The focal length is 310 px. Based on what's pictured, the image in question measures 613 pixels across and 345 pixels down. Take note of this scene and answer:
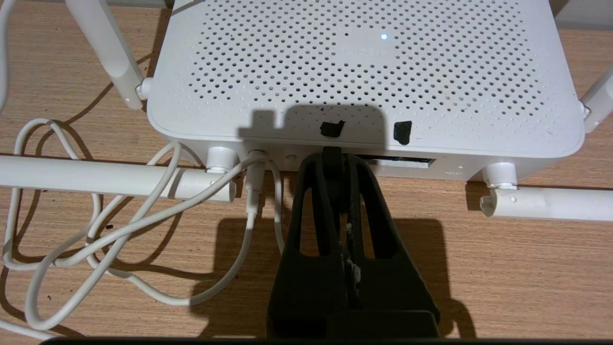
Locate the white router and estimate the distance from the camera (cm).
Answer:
[364, 72], 15.0 cm

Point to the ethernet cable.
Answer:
(333,151)

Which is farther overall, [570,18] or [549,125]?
[570,18]

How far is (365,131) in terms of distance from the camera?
0.459ft

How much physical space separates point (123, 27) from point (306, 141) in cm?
16.4

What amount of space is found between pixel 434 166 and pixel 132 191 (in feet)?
0.47

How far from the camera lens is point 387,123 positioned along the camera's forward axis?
0.462 feet

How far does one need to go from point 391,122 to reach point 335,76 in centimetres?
3.5

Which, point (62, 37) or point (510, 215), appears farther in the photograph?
point (62, 37)

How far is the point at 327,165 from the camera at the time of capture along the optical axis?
12.3cm

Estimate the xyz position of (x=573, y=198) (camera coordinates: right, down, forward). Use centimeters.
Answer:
(12.0, 1.0, 14.0)

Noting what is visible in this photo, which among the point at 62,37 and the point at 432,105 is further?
the point at 62,37

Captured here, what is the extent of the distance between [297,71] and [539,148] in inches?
4.54

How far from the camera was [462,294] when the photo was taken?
15.1 centimetres

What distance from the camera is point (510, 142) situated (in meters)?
0.14

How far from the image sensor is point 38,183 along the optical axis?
143mm

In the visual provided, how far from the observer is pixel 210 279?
0.15 metres

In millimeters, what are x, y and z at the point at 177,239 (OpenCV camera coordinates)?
(-66, 33, 159)

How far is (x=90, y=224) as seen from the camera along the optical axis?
15.6cm
